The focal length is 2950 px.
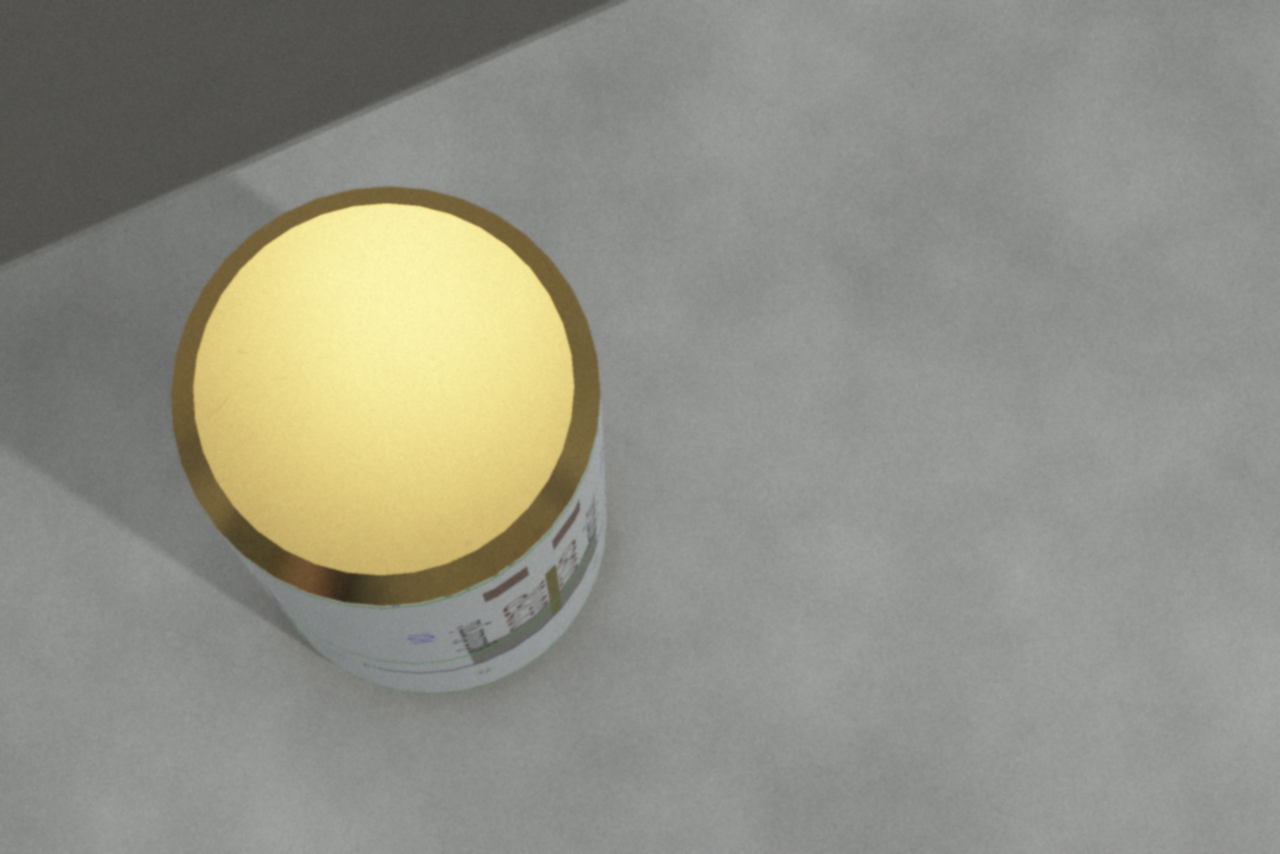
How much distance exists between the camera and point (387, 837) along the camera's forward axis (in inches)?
21.90

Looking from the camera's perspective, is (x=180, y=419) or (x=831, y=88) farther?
(x=831, y=88)

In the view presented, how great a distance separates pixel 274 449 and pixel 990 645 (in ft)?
0.57

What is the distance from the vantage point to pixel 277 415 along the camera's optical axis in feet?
1.47

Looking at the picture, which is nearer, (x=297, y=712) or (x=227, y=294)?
(x=227, y=294)

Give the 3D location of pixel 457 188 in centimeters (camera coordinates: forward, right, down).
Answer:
(58.2, -3.6, -4.7)

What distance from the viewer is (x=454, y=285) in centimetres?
45.2

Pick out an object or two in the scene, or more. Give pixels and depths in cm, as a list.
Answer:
- can [400,434]: 44.8 cm

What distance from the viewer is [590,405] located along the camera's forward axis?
45.1 centimetres

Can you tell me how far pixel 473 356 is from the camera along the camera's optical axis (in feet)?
1.48

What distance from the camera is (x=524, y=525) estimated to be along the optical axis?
0.45 m

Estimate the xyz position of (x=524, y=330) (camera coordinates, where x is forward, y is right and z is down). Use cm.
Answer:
(45.1, -1.8, -1.5)

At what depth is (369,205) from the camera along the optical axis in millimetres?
455

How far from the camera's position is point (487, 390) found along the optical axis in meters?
0.45

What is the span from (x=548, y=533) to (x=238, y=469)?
0.158 feet

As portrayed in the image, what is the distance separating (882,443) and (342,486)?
156 mm

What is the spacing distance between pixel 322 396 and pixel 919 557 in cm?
15.9
